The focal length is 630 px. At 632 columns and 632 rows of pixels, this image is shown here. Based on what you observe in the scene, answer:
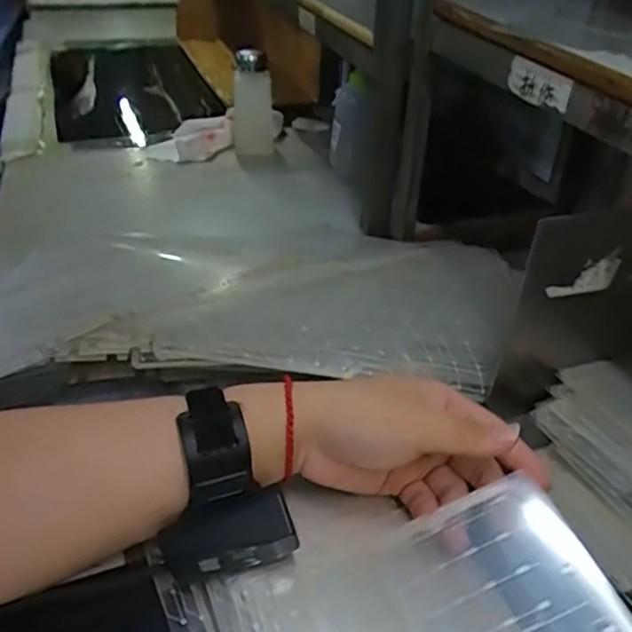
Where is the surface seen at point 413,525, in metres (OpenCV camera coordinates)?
(0.055, 0.118, 0.351)

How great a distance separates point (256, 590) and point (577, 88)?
34.2 cm

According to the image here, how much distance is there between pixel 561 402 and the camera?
444 mm

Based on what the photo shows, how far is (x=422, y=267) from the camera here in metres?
0.530

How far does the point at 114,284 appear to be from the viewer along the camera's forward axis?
486mm

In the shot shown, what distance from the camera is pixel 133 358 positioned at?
425 millimetres

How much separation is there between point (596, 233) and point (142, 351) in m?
0.557

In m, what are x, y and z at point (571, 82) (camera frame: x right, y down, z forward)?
(0.156, -0.143, 0.383)

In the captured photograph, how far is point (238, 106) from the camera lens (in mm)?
860

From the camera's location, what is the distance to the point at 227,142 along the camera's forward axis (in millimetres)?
905

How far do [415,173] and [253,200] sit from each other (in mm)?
276

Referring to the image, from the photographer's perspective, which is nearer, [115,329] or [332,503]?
[332,503]

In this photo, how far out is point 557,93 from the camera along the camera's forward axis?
0.390 metres

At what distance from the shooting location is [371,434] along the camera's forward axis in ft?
1.148

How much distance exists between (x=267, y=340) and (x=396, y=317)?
10.5cm

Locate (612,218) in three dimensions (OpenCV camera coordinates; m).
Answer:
(0.345, -0.113, 0.731)

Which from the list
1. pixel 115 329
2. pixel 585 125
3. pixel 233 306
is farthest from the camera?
pixel 233 306

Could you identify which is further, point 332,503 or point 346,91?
point 346,91

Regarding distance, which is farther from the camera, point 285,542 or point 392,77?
point 392,77

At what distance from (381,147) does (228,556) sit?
0.452 metres

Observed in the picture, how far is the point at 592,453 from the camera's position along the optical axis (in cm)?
41.0

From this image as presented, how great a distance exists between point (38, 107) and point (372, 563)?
2.970 ft

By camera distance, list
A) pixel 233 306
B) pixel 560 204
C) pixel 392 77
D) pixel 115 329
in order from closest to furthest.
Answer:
pixel 115 329
pixel 233 306
pixel 392 77
pixel 560 204
